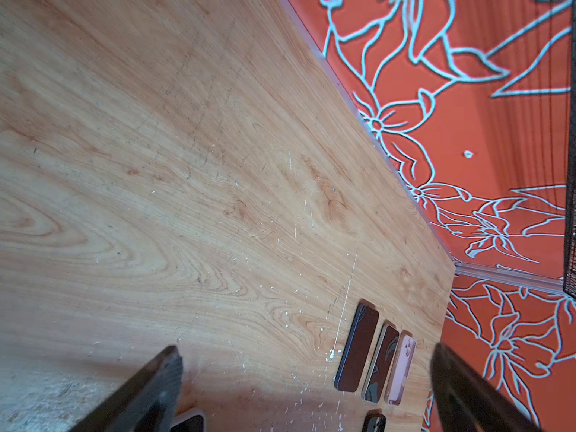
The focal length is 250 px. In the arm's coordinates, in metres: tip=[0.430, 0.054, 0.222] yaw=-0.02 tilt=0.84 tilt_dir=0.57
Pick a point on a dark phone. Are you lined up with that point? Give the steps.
Dark phone: at (347, 379)
Spot straight below the gripper: (156, 265)
Offset right in the image: about 0.306 m
Offset up in the image: about -0.245 m
Image right, in the arm's axes = (cos(yaw), sin(yaw)) = (cos(-0.02), sin(-0.02)) = (1.000, -0.020)
Image up, in the arm's axes = (-sin(yaw), cos(yaw)) = (0.020, 1.000)
Move = offset right * image right + offset up * image up = 0.306 * (1.000, -0.020) + (-0.245) * (0.020, 1.000) = (0.301, -0.251) m
New position = tip + move = (0.430, 0.054) + (0.301, -0.251) = (0.731, -0.197) m
Distance to move = sqrt(0.301^2 + (-0.251)^2) = 0.392 m
Lined up (within 0.02 m)? 0.392 >= 0.02, so no
